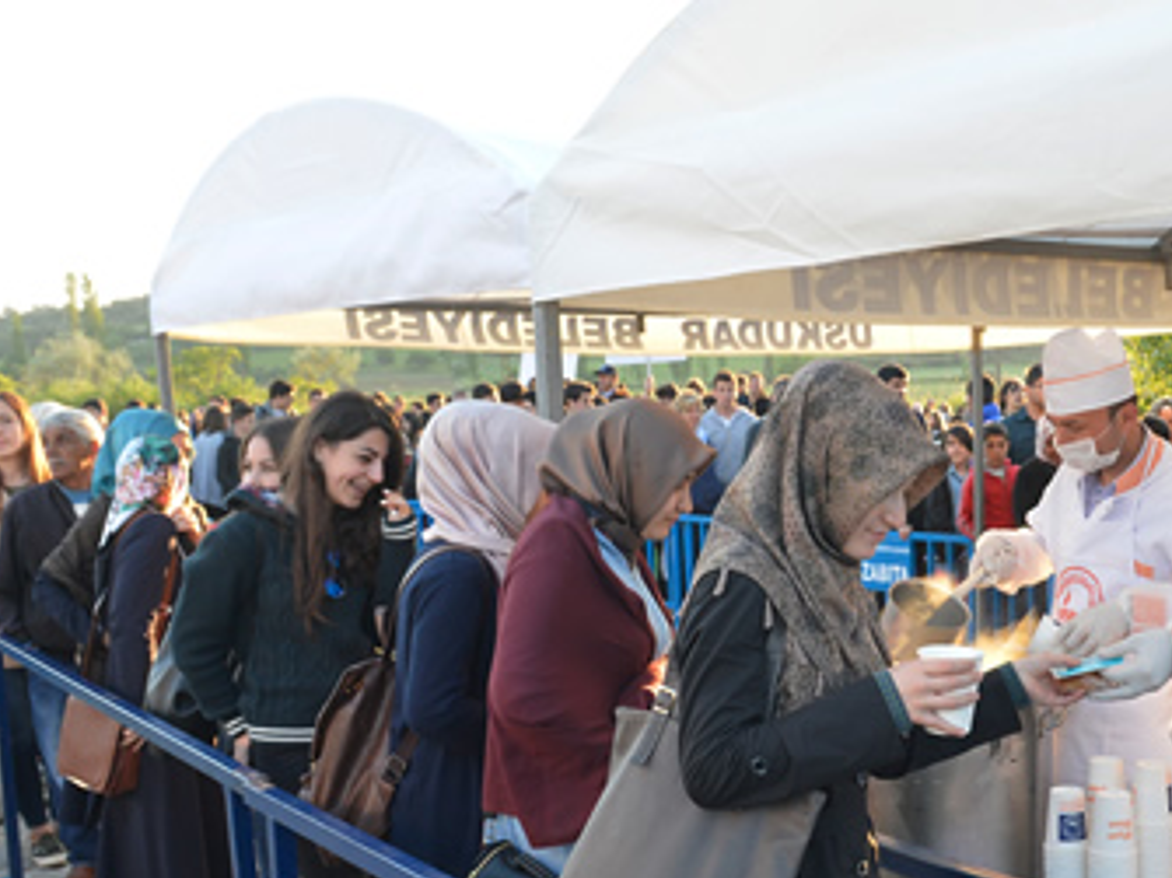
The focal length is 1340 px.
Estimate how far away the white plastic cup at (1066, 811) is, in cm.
319.5
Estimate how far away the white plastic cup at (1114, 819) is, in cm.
315.8
